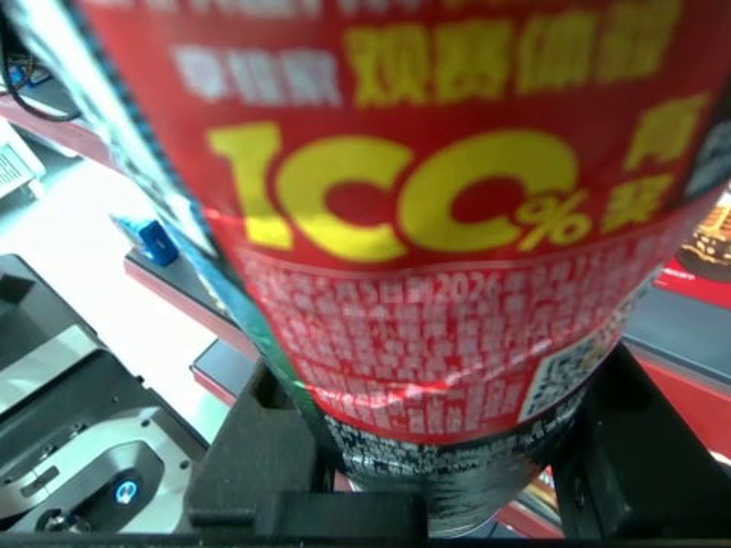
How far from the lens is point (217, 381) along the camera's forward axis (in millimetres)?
1660

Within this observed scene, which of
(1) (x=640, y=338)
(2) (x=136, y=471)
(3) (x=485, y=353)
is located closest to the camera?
(3) (x=485, y=353)

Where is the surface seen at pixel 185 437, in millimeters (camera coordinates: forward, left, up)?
(419, 149, -135)

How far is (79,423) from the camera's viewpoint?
17.53 inches

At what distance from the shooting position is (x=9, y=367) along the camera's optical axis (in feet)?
1.597

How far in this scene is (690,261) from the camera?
26.7cm

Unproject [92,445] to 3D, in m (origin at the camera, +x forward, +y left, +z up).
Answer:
(0.418, 0.223, -0.140)

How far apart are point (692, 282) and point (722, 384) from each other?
5.9cm

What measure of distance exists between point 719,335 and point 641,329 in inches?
1.61

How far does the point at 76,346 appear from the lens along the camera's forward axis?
0.503 meters

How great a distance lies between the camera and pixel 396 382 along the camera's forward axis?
63 mm

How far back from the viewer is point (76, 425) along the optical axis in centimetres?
44.3

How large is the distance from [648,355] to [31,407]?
496mm

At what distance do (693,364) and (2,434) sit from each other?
525 millimetres

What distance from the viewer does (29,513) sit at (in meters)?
0.380

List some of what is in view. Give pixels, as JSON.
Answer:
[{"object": "red chips can", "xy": [433, 229]}]

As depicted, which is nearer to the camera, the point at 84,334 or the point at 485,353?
the point at 485,353
